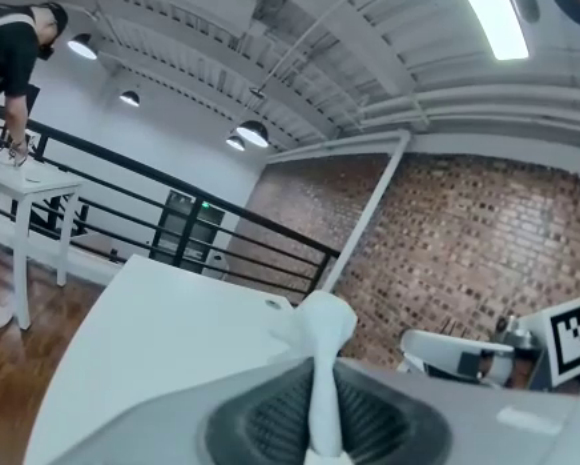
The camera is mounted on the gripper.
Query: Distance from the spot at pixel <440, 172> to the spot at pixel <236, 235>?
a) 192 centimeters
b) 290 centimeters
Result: a)
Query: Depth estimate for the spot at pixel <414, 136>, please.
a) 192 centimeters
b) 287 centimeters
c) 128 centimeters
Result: a)
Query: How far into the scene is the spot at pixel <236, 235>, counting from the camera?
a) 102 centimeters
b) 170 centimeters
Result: b)
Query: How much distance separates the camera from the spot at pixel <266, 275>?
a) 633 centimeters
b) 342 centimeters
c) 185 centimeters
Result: b)
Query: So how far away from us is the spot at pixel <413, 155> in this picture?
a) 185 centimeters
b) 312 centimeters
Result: a)
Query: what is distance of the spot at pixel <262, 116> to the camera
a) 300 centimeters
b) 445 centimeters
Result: b)
